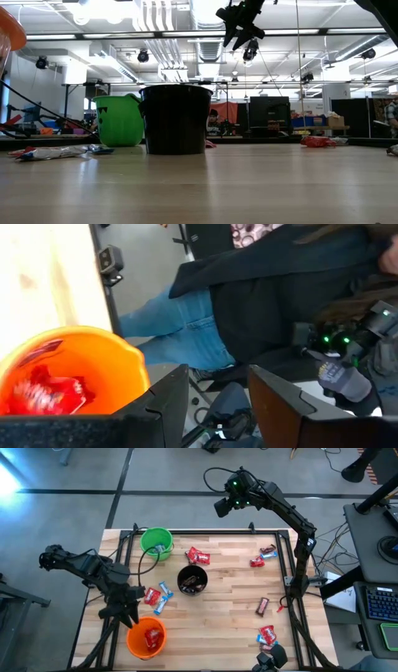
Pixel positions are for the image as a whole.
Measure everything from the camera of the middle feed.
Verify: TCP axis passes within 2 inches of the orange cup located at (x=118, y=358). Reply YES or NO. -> NO
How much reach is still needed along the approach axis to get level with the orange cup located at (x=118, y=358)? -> Looking down the gripper's axis, the fingertips are behind the orange cup located at (x=118, y=358) by 15.9 centimetres.
